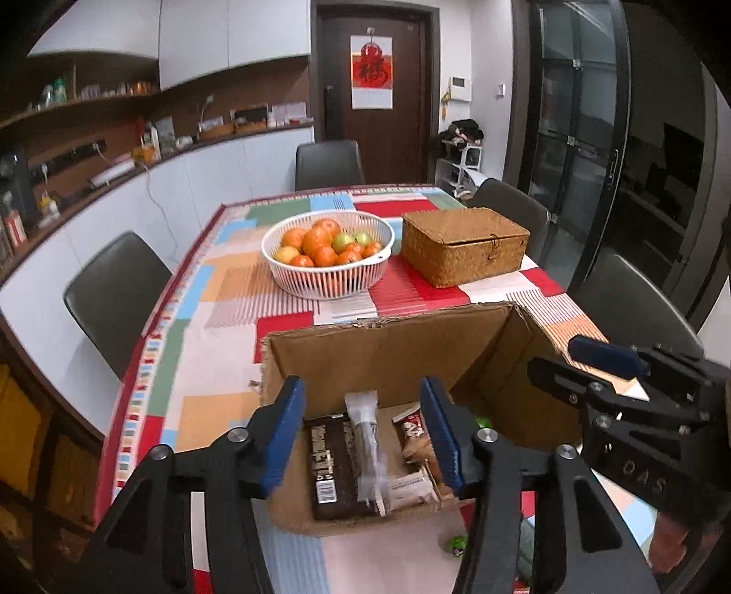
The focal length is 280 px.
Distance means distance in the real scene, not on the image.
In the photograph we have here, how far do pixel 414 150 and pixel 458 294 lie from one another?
2129 mm

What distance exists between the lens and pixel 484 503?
2.00 inches

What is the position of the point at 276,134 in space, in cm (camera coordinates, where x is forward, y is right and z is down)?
(146.7, -54.4, -112.0)

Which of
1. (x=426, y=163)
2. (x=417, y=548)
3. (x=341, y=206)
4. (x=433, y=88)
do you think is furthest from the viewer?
(x=426, y=163)

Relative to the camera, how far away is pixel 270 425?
0.275 feet

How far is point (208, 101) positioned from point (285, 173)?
874 mm

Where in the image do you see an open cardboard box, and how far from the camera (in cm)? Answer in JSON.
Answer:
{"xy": [393, 347], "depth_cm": 24.4}

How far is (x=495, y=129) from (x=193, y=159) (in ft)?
6.866

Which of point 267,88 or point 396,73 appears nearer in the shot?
point 267,88

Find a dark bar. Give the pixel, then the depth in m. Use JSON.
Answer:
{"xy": [329, 466], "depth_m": 0.248}

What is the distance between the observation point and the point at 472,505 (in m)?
0.225

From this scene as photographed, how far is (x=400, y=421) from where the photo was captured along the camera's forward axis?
0.987 ft

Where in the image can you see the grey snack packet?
(365, 438)

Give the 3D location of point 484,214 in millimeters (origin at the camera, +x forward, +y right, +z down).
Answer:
(573, 279, -219)

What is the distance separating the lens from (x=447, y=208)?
0.860m

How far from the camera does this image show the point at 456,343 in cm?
26.0

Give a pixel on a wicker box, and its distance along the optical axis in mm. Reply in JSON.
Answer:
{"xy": [463, 244], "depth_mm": 465}

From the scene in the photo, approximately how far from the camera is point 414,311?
0.462 metres

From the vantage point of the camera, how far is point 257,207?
902 millimetres

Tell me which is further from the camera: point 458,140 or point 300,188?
point 458,140

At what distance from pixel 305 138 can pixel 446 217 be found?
56.67 inches
